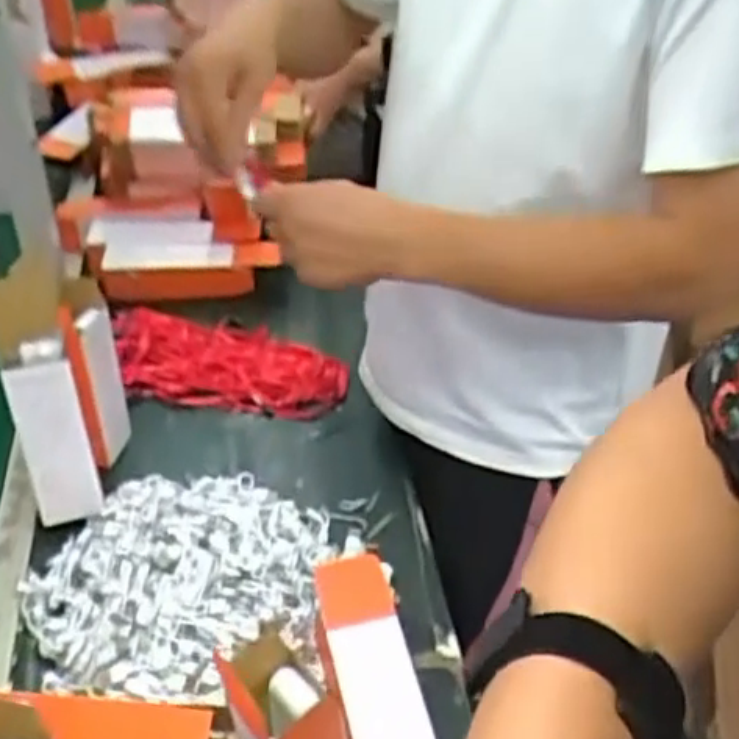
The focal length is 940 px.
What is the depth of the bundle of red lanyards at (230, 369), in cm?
118.4
